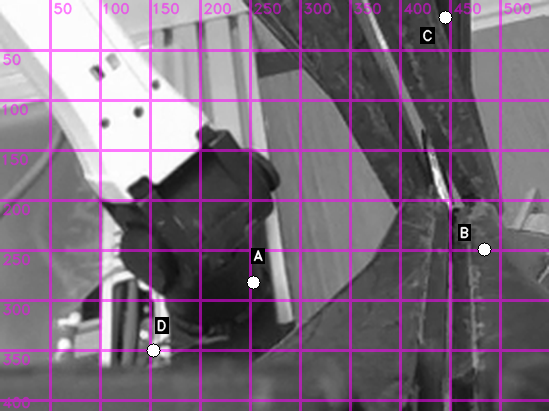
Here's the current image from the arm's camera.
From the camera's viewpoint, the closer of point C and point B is point B.
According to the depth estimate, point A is 605 mm from the camera.
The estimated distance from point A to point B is 494 mm.
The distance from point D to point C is 489 mm.
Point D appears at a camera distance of 625 mm.
